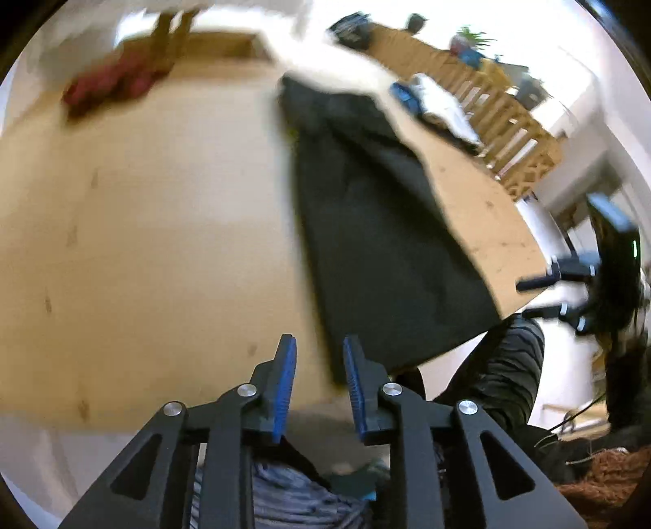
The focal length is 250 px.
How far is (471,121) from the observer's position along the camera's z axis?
2.026 ft

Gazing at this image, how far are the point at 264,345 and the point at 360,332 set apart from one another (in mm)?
65

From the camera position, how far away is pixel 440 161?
0.398 metres

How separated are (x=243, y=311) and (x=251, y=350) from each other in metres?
0.024

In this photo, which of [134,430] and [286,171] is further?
[286,171]

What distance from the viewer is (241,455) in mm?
50

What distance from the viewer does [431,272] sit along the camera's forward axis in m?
0.219

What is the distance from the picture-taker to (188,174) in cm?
17.8

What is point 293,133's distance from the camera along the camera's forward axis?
0.845 ft

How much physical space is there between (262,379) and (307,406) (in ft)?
0.213

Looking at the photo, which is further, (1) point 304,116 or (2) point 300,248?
(1) point 304,116

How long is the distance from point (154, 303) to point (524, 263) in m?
0.550

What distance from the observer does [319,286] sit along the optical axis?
0.573ft

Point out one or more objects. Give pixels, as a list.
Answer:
- red cloth (106, 87)

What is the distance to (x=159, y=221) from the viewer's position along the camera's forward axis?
151 millimetres

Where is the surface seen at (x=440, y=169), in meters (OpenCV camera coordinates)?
(0.209, -0.185, 0.375)

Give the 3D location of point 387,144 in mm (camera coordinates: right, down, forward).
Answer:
(88, -173, 291)

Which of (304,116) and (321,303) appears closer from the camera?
(321,303)
